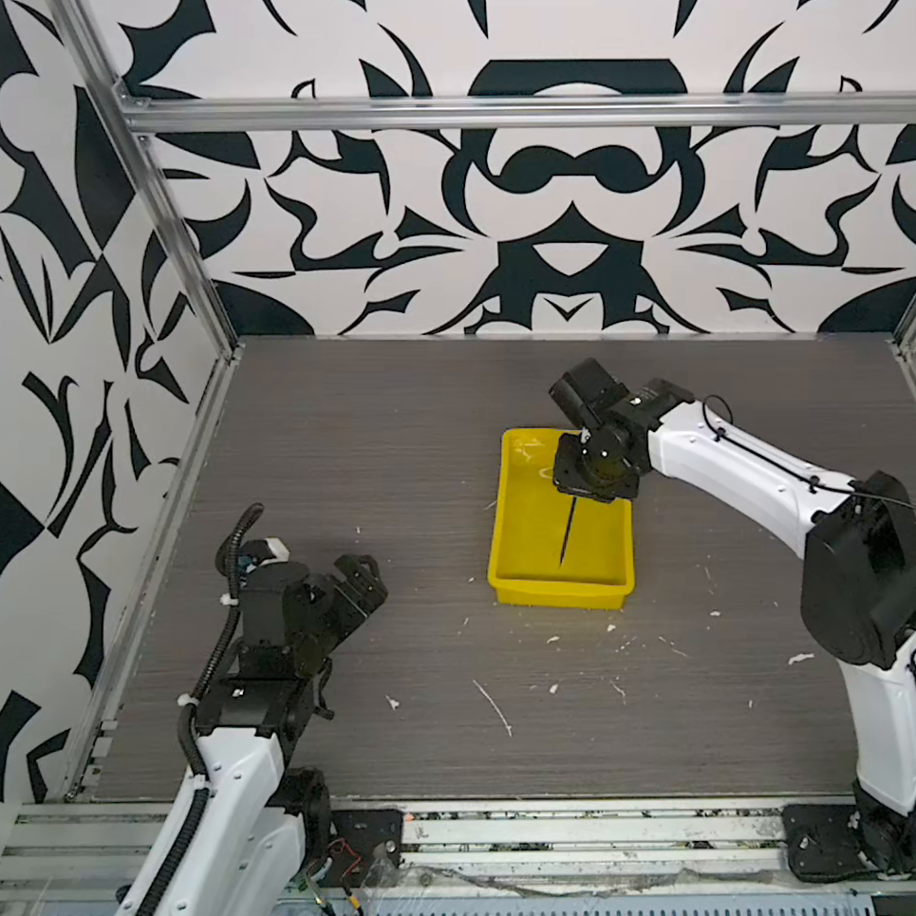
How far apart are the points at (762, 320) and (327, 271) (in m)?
0.747
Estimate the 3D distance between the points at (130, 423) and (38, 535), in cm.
22.3
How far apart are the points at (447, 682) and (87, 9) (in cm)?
92.2
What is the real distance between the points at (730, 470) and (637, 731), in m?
0.396
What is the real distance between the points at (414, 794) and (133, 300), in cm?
75.6
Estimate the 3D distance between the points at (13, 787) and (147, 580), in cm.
29.0
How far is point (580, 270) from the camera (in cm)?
118.2
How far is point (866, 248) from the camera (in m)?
1.141
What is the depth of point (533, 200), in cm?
108.7
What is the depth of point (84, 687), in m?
0.898
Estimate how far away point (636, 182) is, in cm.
106.5
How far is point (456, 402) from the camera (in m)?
1.277
